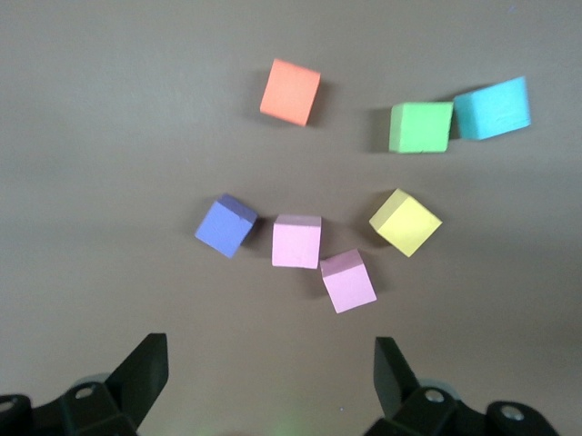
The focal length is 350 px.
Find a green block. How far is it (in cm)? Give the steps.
Pixel: (419, 124)
Edge pixels: (390, 127), (449, 127)
Apparent size = 449 - 390 = 59 px
Actual size ≈ 7.4 cm
Distance = focal length * actual size / apparent size = 350 * 7.4 / 59 = 43.9 cm
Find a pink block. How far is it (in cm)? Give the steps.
Pixel: (296, 232)
Edge pixels: (272, 239), (320, 242)
Apparent size = sqrt((320 - 272)^2 + (242 - 239)^2) = 48 px
Actual size ≈ 6.4 cm
Distance = focal length * actual size / apparent size = 350 * 6.4 / 48 = 46.7 cm
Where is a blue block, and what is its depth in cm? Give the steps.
Pixel: (492, 111)
Edge pixels: (487, 87), (500, 134)
Apparent size = sqrt((500 - 487)^2 + (134 - 87)^2) = 49 px
Actual size ≈ 5.9 cm
Distance = focal length * actual size / apparent size = 350 * 5.9 / 49 = 42.1 cm
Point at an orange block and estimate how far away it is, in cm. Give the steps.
Pixel: (292, 85)
Edge pixels: (281, 118), (298, 66)
Apparent size = sqrt((298 - 281)^2 + (118 - 66)^2) = 55 px
Actual size ≈ 6.5 cm
Distance = focal length * actual size / apparent size = 350 * 6.5 / 55 = 41.4 cm
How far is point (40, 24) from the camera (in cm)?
47.4
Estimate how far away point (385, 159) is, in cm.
50.7
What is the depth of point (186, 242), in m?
0.55
